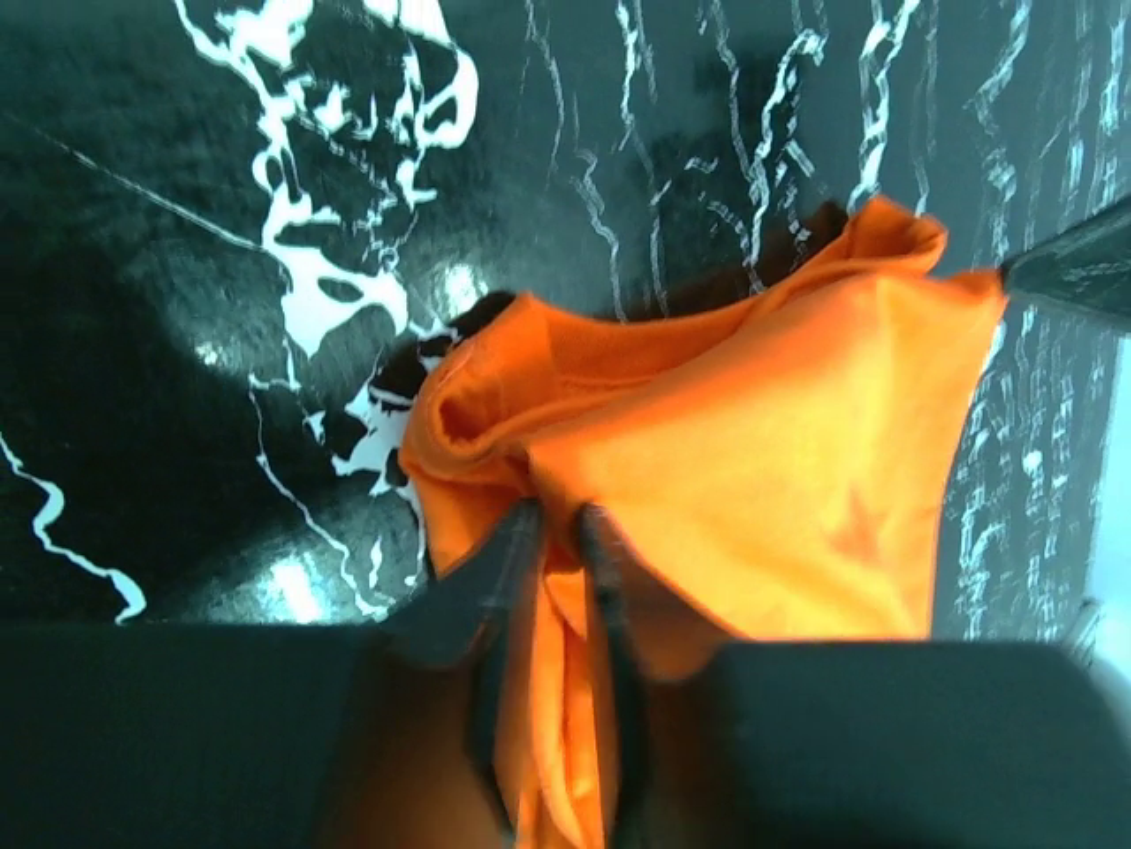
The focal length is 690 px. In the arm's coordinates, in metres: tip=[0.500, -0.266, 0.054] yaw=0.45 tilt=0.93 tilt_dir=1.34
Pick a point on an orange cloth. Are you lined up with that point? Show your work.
Orange cloth: at (764, 441)
Spot straight below the gripper: (559, 520)
Error right in the image ≈ 0.065 m
Error up in the image ≈ 0.011 m
Image right, in the arm's axes = (cos(yaw), sin(yaw)) = (cos(0.45), sin(0.45)) = (0.900, 0.435)
Image up, in the arm's axes = (-sin(yaw), cos(yaw)) = (-0.435, 0.900)
Move = error right × image right + error up × image up = 0.065 × (0.900, 0.435) + 0.011 × (-0.435, 0.900) = (0.054, 0.038) m
New position = tip + move = (0.500, -0.266) + (0.054, 0.038) = (0.554, -0.228) m
Distance to move = √(0.054² + 0.038²) = 0.066 m
Lined up (within 0.02 m)? 0.066 ≥ 0.02, so no
